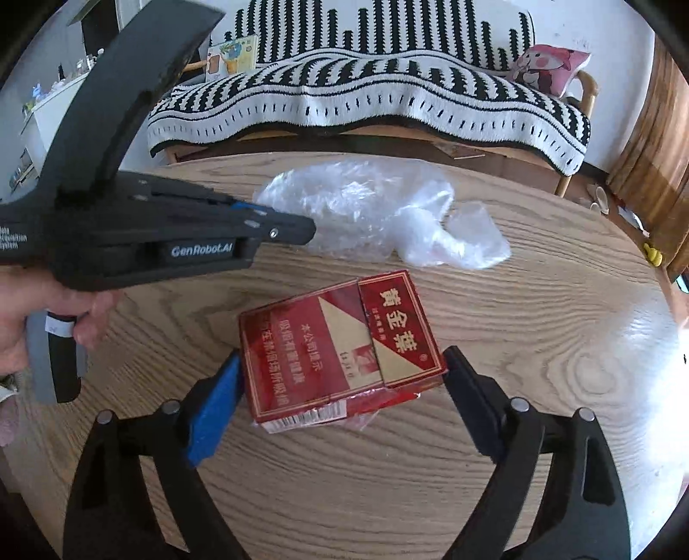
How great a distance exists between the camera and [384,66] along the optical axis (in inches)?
21.89

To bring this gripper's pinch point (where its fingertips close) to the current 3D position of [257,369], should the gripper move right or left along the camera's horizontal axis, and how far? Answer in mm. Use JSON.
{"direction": "left", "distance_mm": 39}

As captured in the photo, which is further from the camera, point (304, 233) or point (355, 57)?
point (355, 57)

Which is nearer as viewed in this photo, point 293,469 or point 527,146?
point 293,469

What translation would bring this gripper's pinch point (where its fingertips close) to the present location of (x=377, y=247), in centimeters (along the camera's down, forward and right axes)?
(-5.8, 3.5, 1.9)

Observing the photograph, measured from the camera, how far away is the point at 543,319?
13.4 cm

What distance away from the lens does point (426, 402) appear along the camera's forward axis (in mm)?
115

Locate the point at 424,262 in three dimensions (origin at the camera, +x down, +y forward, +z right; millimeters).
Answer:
(-12, 156, 48)

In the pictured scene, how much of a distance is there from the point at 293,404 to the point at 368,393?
0.099ft

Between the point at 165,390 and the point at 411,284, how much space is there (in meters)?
0.153

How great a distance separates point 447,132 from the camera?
617mm

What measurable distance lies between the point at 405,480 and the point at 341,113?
2.571 feet

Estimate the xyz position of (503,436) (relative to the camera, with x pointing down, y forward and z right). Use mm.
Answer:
(47, 60, 49)

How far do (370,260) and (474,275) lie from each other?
70 mm

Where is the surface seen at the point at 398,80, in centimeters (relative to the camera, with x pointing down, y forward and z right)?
(-53.8, 54.4, 14.2)

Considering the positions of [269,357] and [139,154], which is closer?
[269,357]

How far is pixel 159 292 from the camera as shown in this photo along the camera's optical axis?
0.165 metres

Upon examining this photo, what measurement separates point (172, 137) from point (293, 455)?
110.6cm

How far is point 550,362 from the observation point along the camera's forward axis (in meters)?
0.117

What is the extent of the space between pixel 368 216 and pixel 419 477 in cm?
14.4

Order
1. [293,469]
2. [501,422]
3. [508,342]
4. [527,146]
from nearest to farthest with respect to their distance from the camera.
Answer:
1. [501,422]
2. [293,469]
3. [508,342]
4. [527,146]

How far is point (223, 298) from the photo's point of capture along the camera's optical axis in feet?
0.522

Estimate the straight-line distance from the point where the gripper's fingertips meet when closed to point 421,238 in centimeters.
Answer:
7.8

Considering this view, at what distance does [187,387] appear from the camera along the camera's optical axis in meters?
0.122

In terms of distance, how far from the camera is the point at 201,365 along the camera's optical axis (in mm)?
131

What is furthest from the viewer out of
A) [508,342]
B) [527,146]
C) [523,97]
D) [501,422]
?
[527,146]

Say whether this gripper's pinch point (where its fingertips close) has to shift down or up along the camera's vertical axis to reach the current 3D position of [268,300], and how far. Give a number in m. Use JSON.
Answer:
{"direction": "up", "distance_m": 0.025}
